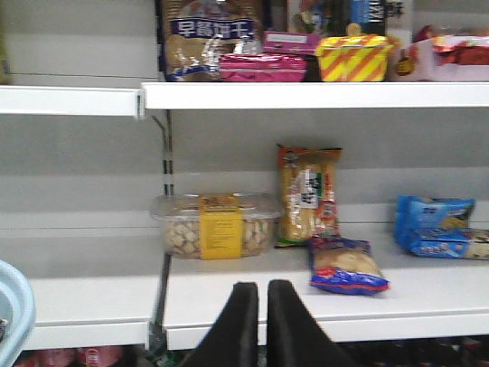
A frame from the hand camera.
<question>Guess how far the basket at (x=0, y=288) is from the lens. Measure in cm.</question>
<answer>About 34.6 cm.</answer>
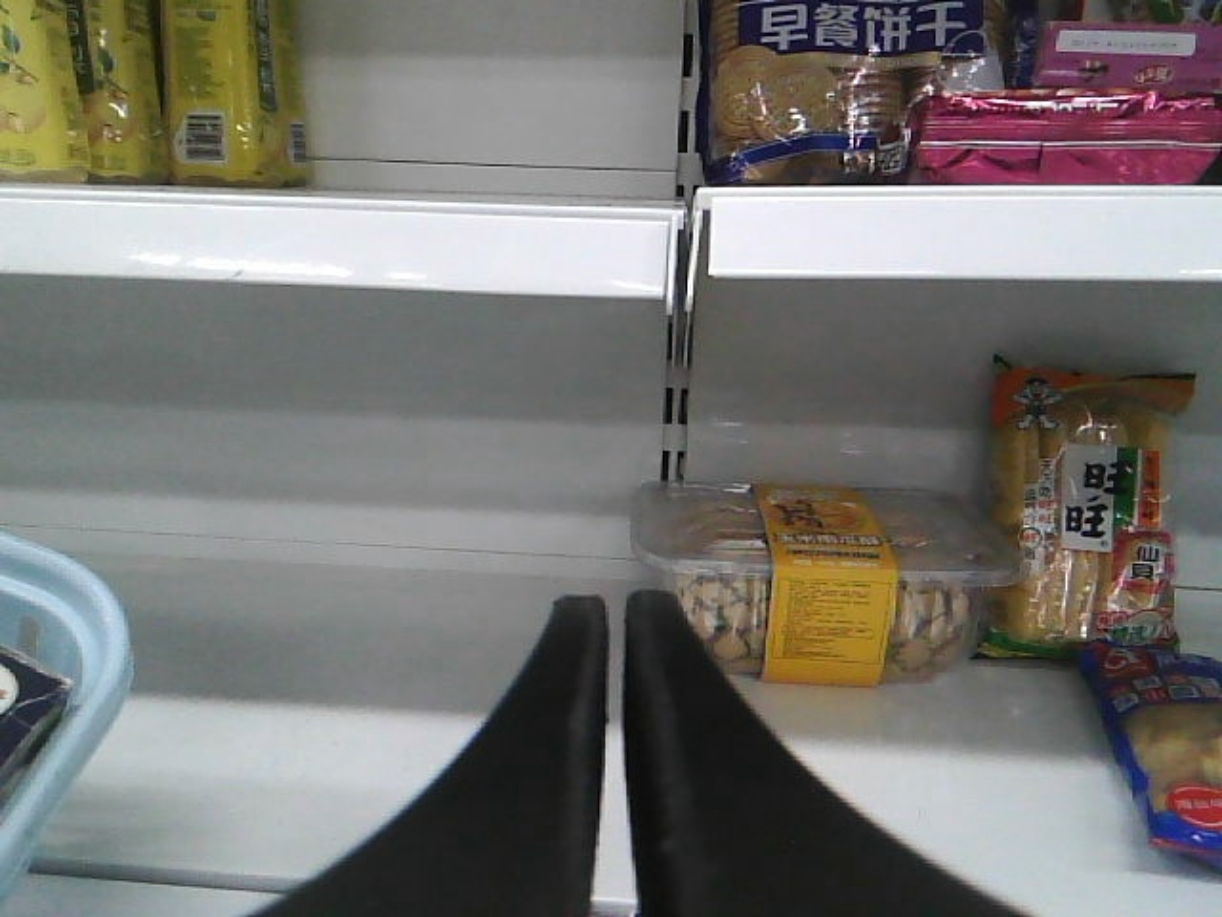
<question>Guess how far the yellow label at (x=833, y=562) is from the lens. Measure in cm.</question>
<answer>About 55.9 cm.</answer>
